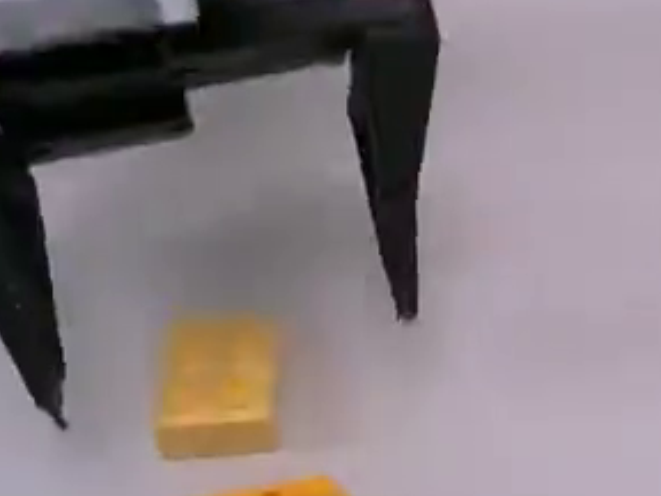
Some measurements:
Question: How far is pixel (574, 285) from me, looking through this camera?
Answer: From where the picture was taken, pixel (574, 285) is about 30.4 cm away.

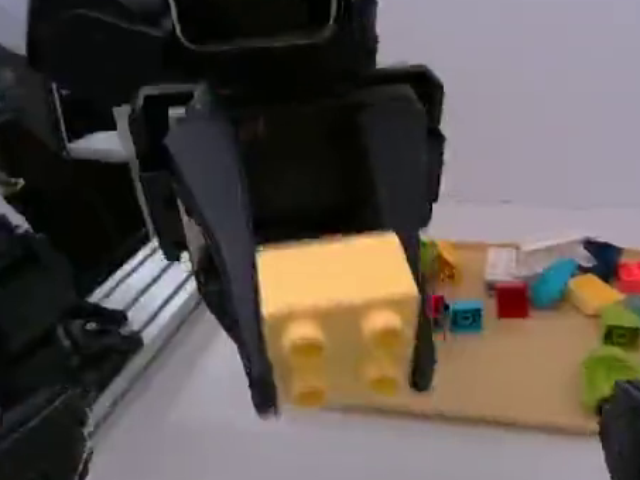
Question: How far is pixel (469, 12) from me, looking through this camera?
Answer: From where the picture was taken, pixel (469, 12) is about 66.6 cm away.

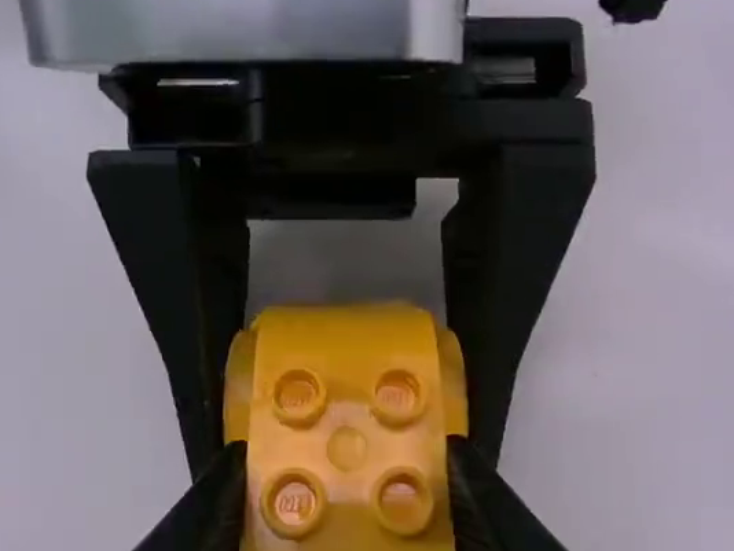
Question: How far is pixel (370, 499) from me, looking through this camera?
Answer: From where the picture was taken, pixel (370, 499) is about 6.9 cm away.

